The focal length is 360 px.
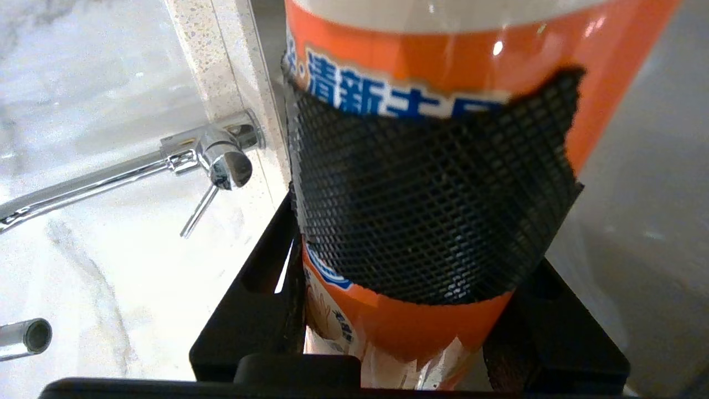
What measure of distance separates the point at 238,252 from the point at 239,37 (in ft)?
1.126

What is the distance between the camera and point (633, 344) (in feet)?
1.340

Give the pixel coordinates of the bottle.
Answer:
(421, 83)

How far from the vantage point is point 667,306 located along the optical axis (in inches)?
14.16

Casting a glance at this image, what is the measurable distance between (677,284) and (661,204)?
8.4cm

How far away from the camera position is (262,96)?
1.259ft

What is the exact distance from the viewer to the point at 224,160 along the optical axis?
362 millimetres

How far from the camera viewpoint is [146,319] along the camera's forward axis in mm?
564

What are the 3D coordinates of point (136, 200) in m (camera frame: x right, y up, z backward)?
(-0.280, 0.005, -0.454)

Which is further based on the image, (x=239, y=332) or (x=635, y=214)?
(x=635, y=214)

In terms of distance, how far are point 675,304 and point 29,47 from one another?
25.98 inches

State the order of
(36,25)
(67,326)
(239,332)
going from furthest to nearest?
(67,326)
(36,25)
(239,332)

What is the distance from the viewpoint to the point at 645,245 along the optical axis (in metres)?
0.359

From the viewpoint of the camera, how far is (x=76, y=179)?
35.4 cm

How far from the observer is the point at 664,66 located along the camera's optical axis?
0.287 m

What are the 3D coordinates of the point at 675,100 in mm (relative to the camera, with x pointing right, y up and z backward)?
(259, 85, -290)

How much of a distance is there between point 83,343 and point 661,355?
2.450 ft
